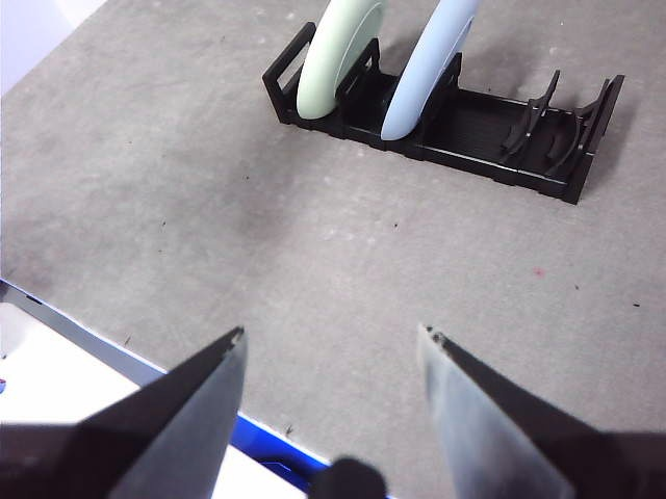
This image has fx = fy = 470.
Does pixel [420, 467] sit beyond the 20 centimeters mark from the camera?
yes

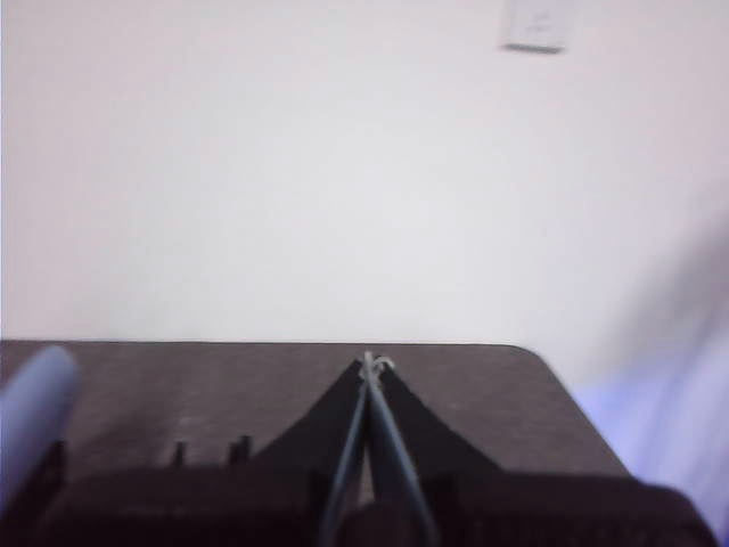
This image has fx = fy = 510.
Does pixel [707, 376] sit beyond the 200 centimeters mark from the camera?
no

